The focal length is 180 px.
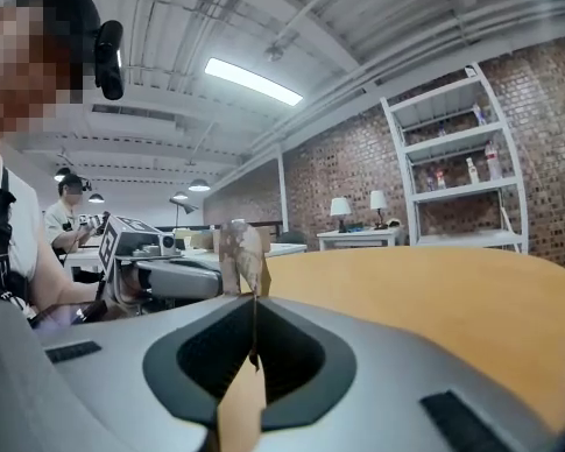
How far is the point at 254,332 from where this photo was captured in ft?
0.36

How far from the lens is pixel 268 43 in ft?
4.33

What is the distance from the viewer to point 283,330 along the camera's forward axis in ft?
0.30

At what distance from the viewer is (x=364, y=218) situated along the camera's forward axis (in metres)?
2.42

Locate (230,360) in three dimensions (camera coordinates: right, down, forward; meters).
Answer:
(-0.030, 0.087, 0.096)

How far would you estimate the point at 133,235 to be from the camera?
18.1cm

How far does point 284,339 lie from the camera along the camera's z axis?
0.303 feet

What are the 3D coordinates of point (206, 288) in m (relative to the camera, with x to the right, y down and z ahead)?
(-0.069, 0.060, 0.151)

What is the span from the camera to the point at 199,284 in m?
0.15

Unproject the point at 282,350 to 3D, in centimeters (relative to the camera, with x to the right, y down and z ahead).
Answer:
(0.2, 7.4, 9.5)

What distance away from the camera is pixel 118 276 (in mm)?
151

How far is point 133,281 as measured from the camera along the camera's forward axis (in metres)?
0.16
